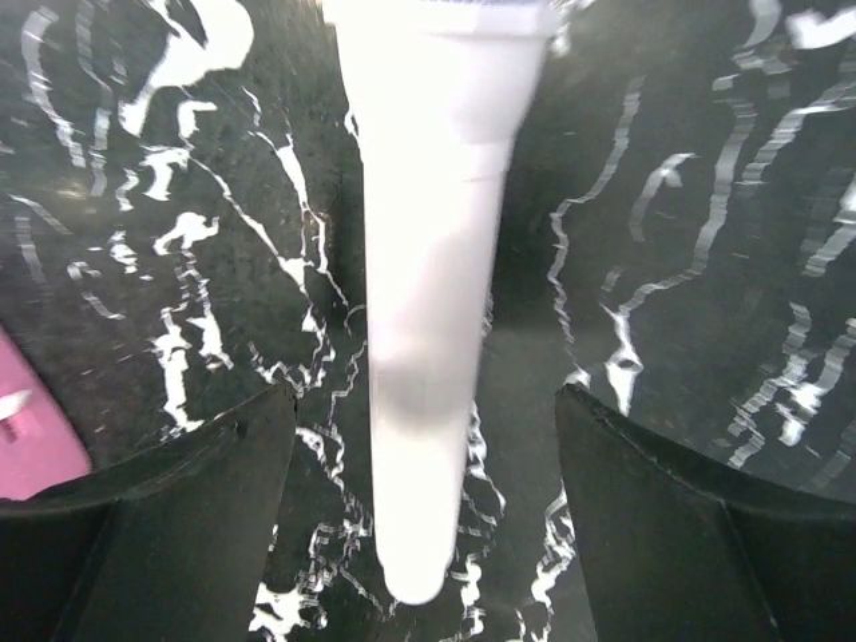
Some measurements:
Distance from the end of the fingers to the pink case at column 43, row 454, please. 6.0 inches
